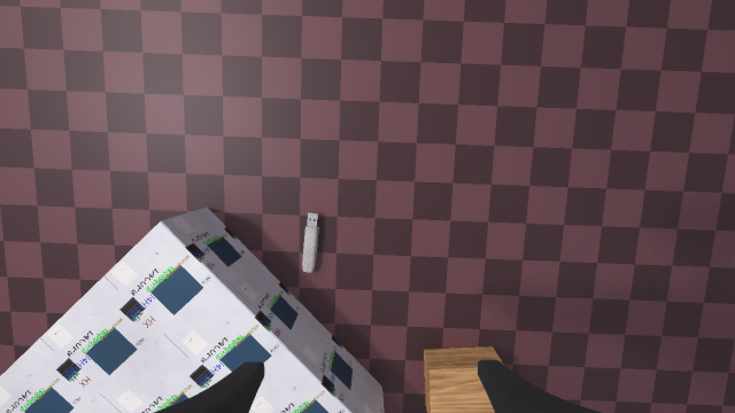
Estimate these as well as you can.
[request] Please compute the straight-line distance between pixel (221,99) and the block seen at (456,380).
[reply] Approximately 29.7 centimeters
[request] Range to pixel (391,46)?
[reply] Approximately 29.2 centimeters
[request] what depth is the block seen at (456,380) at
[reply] Approximately 29.4 centimeters
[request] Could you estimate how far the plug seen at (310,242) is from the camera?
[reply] Approximately 30.3 centimeters
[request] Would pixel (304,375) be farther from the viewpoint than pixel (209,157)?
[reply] No
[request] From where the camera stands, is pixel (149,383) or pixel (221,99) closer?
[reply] Pixel (149,383)
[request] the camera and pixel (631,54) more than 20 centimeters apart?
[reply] Yes
